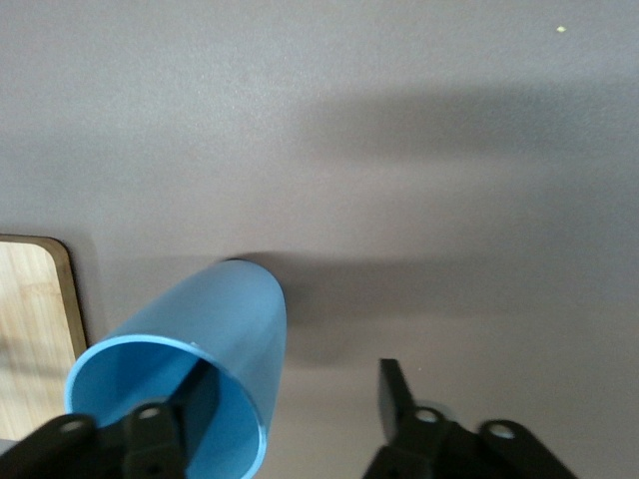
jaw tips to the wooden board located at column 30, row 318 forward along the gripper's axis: 84 mm
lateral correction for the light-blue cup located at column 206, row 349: Left
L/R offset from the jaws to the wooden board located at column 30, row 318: 179 mm left
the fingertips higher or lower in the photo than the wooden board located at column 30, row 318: Lower
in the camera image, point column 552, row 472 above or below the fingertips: Below
